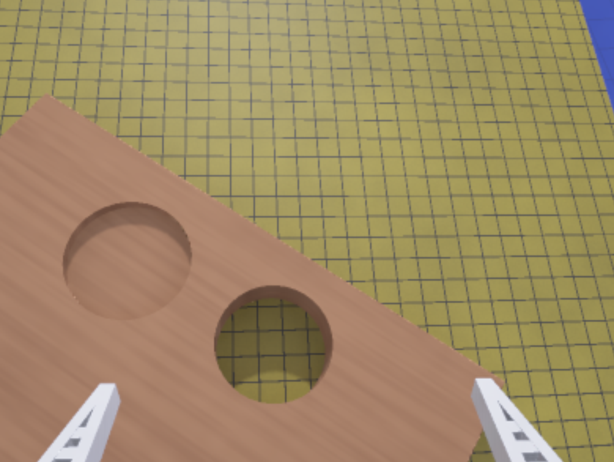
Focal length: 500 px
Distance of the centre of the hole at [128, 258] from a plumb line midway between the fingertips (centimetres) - 7 centimeters
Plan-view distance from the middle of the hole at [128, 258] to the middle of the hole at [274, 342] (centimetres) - 6 centimeters
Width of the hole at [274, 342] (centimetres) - 4 centimeters
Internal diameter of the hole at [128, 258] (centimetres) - 4 centimeters
